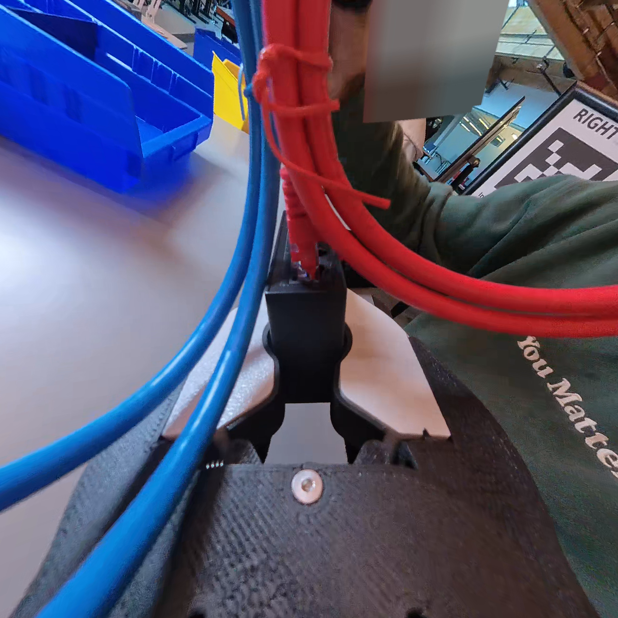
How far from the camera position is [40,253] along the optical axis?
188mm

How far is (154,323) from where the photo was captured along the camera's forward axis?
0.20 metres

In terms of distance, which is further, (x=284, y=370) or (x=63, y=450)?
(x=284, y=370)

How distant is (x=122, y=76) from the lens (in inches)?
13.44

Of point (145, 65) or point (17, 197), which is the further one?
point (145, 65)

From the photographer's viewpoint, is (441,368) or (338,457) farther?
(338,457)

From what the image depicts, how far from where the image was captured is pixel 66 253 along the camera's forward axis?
198mm

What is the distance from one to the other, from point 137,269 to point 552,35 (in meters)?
6.08

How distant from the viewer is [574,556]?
0.18 metres

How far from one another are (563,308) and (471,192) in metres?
0.80

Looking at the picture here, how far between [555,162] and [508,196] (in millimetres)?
417

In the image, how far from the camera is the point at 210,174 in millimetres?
385

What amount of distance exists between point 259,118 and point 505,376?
0.30m

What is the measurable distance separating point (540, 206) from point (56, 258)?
18.60 inches

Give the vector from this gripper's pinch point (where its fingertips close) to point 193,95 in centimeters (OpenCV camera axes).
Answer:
(-15.7, -28.2, 20.9)

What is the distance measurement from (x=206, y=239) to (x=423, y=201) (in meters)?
0.31

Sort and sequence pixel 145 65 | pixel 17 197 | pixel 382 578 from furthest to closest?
pixel 145 65 → pixel 17 197 → pixel 382 578

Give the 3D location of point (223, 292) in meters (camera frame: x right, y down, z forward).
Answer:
(-0.025, -0.005, 0.076)

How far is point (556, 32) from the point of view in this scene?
354.3 cm

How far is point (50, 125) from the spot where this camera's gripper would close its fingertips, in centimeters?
27.4

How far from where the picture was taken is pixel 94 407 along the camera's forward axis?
15.0cm

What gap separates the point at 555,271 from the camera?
26.9cm

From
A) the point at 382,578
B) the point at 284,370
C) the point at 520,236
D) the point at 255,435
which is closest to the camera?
the point at 382,578

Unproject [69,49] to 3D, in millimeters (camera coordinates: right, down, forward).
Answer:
(-167, -181, 181)

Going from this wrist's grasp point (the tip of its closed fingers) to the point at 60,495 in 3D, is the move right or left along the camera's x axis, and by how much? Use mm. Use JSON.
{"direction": "left", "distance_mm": 118}

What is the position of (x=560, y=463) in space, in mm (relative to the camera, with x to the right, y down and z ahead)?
(194, 119, 201)

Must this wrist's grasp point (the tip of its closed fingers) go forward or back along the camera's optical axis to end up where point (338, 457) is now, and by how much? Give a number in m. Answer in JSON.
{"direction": "forward", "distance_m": 0.066}
